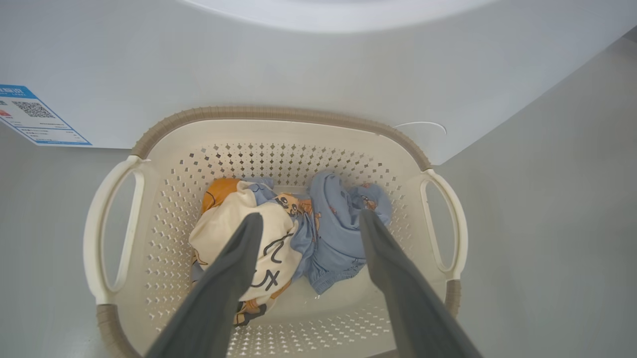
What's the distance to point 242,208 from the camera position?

0.228 meters.

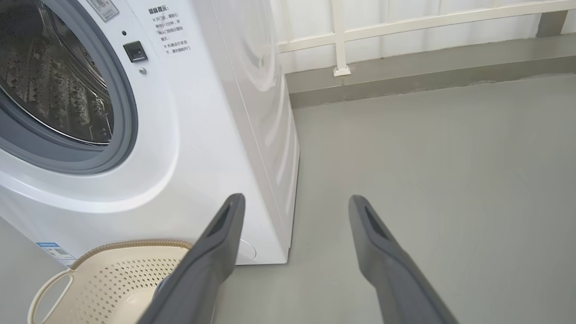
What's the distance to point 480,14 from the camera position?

0.919 meters.

